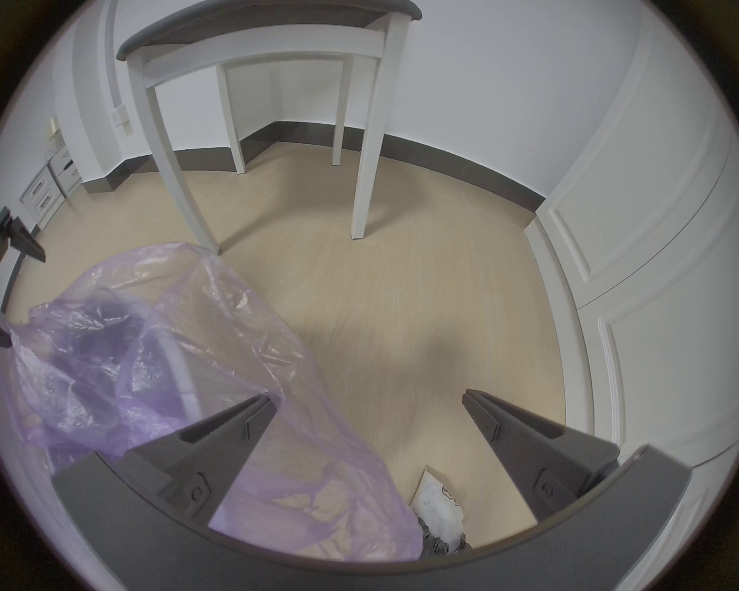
Query: Okay, the spot at pixel 348,249 versus the spot at pixel 484,217: which one's closer to the camera?
a: the spot at pixel 348,249 b: the spot at pixel 484,217
Result: a
Query: Depth reading at the spot at pixel 417,270?
a: 435 millimeters b: 225 millimeters
Result: a
Query: Please identify which of the spot at pixel 257,157 and the spot at pixel 431,169 is nearest the camera.
a: the spot at pixel 257,157 b: the spot at pixel 431,169
Result: a
Query: depth of the spot at pixel 444,141
a: 604 millimeters b: 1394 millimeters c: 398 millimeters d: 918 millimeters
Result: a
Query: distance the spot at pixel 444,141 and the spot at pixel 431,169
a: 127 millimeters b: 88 millimeters c: 183 millimeters
Result: a
Query: What's the range from the camera to the spot at pixel 455,385?
a: 614 millimeters b: 323 millimeters
Result: b
Query: What is the direct line distance between the spot at pixel 417,270 and the spot at pixel 484,217?
a: 848 millimeters b: 403 millimeters
Result: b
Query: Give me the direct distance from the spot at pixel 257,157 to the spot at pixel 348,249.
a: 586 millimeters b: 144 millimeters c: 291 millimeters
Result: a
